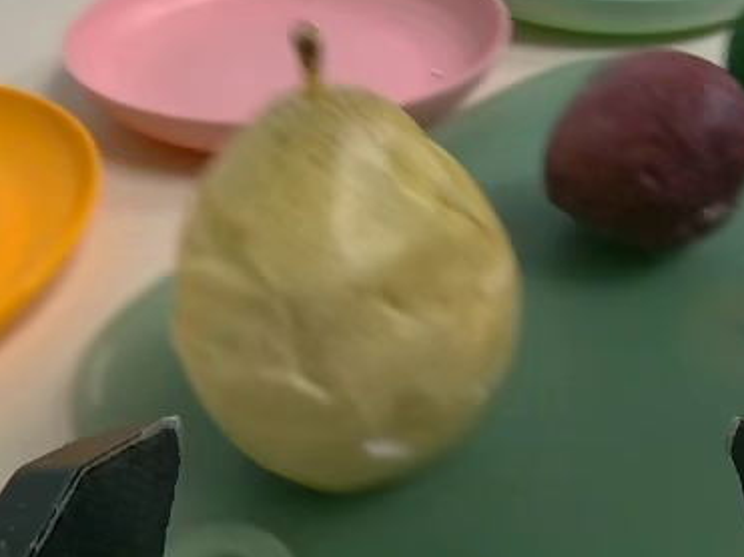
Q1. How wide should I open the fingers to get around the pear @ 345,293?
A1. Something like 2.9 in.

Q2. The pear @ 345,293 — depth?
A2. I'd say 5.5 in.

